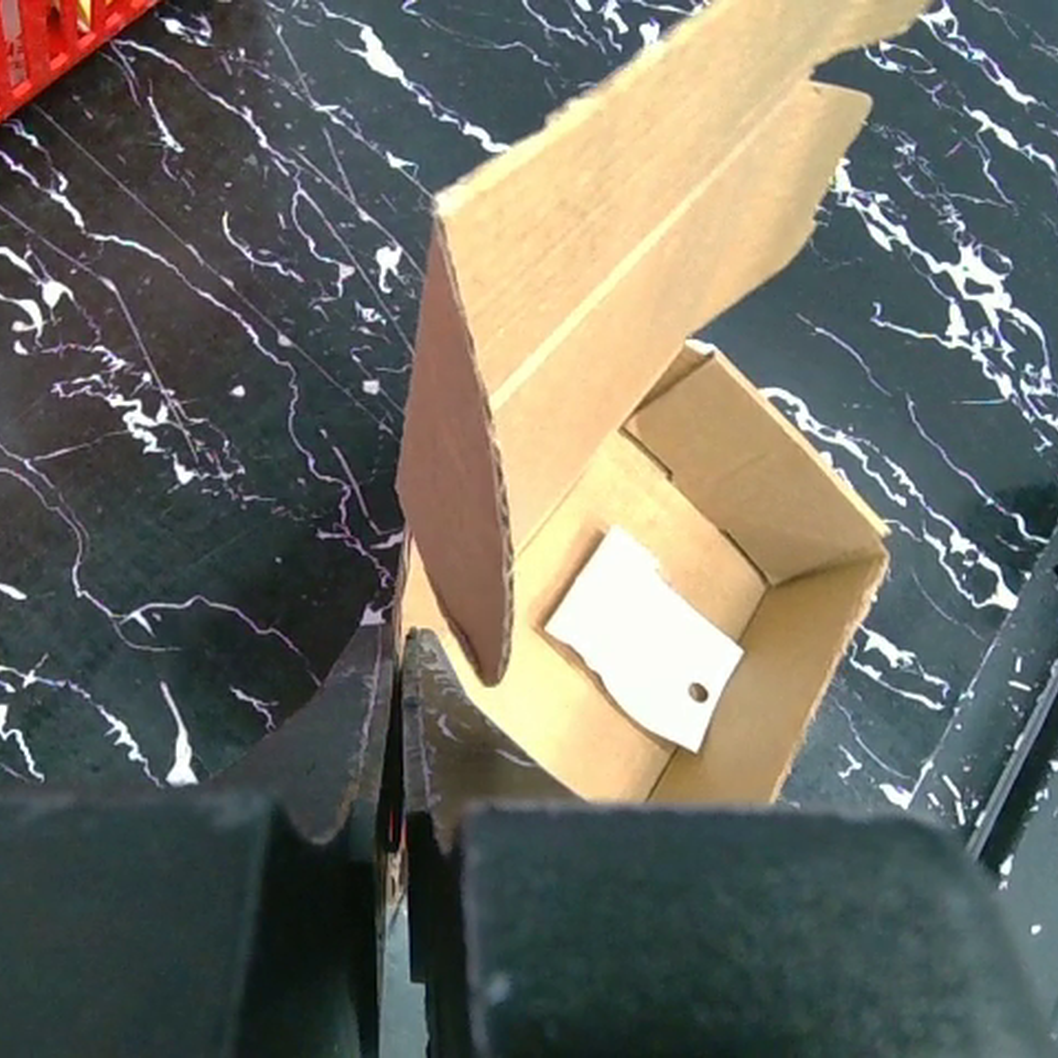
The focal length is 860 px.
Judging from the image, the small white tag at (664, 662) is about 6.7 cm long.
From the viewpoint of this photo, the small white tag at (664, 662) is 29.6 cm away.
